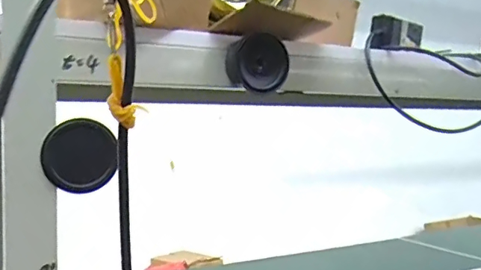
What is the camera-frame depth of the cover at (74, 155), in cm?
41.2
